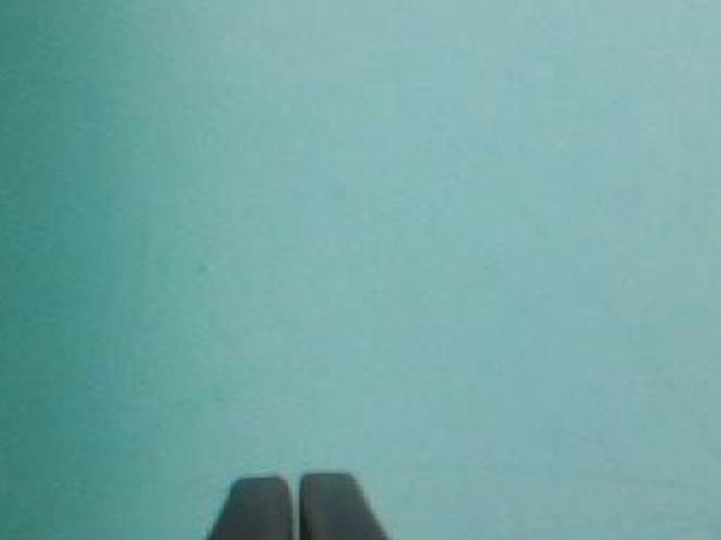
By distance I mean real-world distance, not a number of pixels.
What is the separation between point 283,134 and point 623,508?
15.4 centimetres

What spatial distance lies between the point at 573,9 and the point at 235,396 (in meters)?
0.19

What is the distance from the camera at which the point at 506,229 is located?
347mm

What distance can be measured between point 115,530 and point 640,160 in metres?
0.21

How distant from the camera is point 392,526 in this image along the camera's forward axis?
299mm

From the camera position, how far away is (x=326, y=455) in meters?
0.30

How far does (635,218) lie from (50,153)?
0.19 metres

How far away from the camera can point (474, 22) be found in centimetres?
37.7

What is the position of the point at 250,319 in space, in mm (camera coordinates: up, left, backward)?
(-15, 33, -313)

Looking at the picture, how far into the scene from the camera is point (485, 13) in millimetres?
379

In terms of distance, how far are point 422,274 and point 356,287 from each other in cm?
2.2

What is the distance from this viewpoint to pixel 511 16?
38.2cm

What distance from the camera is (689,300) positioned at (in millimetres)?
350

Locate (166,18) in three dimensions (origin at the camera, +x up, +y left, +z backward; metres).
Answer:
(0.084, 0.064, -0.350)

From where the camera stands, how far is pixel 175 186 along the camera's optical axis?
32.5 centimetres

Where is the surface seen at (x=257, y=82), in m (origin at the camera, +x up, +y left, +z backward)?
(0.062, 0.034, -0.347)

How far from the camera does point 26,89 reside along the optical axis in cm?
32.7
